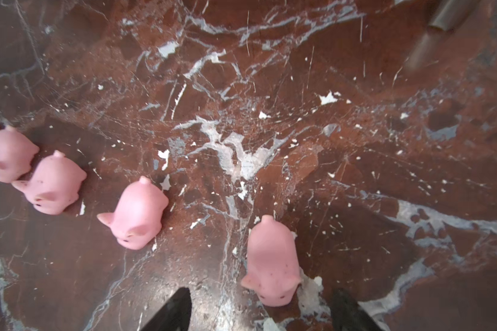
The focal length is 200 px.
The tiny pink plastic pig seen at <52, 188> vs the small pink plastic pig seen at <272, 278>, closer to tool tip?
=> the small pink plastic pig
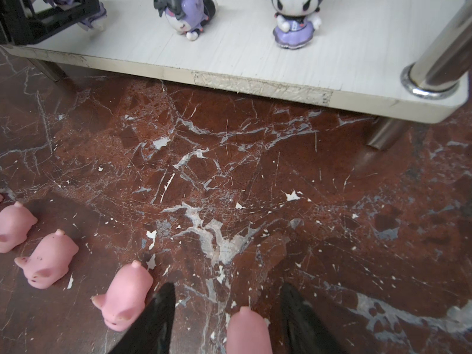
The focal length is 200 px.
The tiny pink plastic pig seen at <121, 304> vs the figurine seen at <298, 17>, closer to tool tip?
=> the tiny pink plastic pig
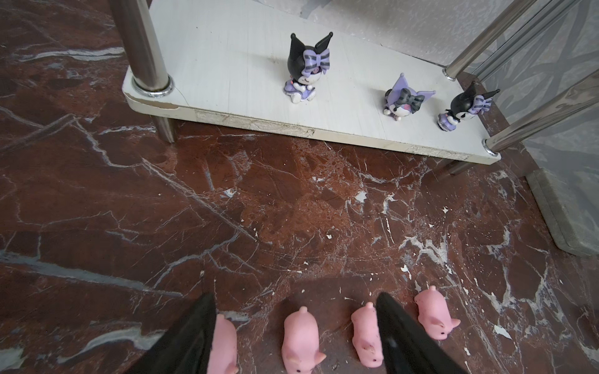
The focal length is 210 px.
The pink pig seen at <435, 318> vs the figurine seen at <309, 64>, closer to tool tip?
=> the figurine
